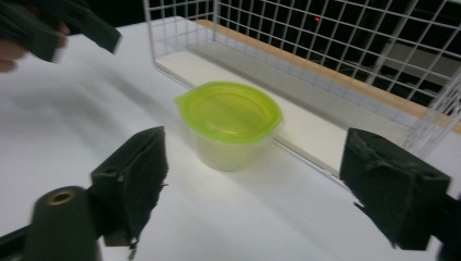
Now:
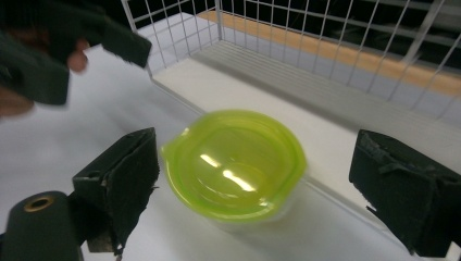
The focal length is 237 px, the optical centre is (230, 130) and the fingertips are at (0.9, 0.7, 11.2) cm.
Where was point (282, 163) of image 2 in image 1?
[264, 118]
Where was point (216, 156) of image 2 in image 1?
[216, 108]
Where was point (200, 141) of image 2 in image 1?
[204, 98]
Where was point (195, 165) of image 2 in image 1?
[200, 112]
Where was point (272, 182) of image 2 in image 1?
[256, 128]
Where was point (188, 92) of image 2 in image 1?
[187, 74]
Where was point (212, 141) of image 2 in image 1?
[213, 100]
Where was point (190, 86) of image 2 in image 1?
[188, 70]
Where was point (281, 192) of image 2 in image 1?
[263, 131]
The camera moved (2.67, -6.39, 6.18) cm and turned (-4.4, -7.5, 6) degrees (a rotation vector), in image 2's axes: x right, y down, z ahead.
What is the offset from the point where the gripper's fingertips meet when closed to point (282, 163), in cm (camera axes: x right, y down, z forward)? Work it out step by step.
In image 1: (264, 118)
Lens distortion: small
Without the rotation = (264, 118) rotated by (4.4, 7.5, -6) degrees = (294, 94)
Parallax in y = 94 - 163 = -69 px
Pixels from centre = 94 - 130 = -36 px
Depth = (focal length * move down - pixels from centre * move ahead) / parallax = (237 * (-6.39) - (-36) * 6.18) / (-69) = (-1514.43 - (-222.48)) / (-69) = -1291.95 / (-69) = 18.7 cm
Right of the camera = (x - centre x) * depth / focal length = (282 - 230) * 18.7 / 237 = 4.1 cm
Down from the camera = (y - centre y) * depth / focal length = (163 - 130) * 18.7 / 237 = 2.6 cm
Offset = (right, down, depth) - fingertips = (4.1, 2.6, 18.7) - (0.9, 0.7, 11.2) = (3.2, 1.9, 7.5) cm
Between the fingers? no
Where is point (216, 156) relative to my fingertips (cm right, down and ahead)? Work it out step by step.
In image 1: (216, 108)
Lens distortion: small
Without the rotation = (216, 108) rotated by (4.4, 7.5, -6) degrees = (244, 89)
Parallax in y = 89 - 156 = -67 px
Pixels from centre = 89 - 130 = -41 px
Depth = (focal length * move down - pixels from centre * move ahead) / parallax = (237 * (-6.39) - (-41) * 6.18) / (-67) = (-1514.43 - (-253.38)) / (-67) = -1261.05 / (-67) = 18.8 cm
Right of the camera = (x - centre x) * depth / focal length = (216 - 230) * 18.8 / 237 = -1.1 cm
Down from the camera = (y - centre y) * depth / focal length = (156 - 130) * 18.8 / 237 = 2.1 cm
Offset = (right, down, depth) - fingertips = (-1.1, 2.1, 18.8) - (0.9, 0.7, 11.2) = (-2.0, 1.4, 7.6) cm
Between the fingers? no
